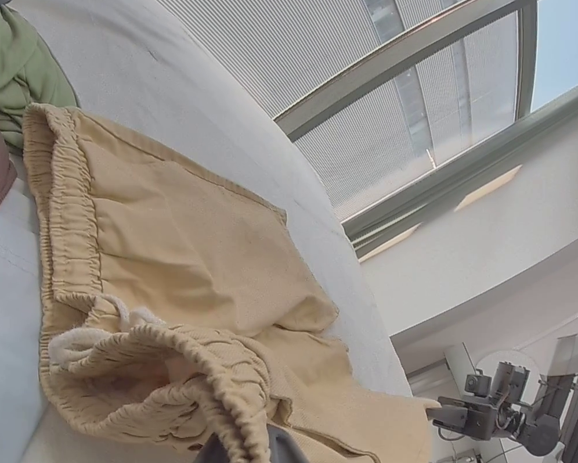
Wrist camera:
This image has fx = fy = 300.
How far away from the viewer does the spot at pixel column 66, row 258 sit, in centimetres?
13.4 centimetres
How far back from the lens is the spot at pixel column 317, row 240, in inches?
31.2 inches
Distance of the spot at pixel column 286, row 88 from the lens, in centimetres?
140.5 centimetres
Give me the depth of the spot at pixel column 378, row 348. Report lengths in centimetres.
84.2 centimetres
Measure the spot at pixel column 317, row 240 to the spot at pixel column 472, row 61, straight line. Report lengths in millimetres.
1515 millimetres
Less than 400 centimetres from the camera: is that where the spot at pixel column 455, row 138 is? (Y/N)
Y
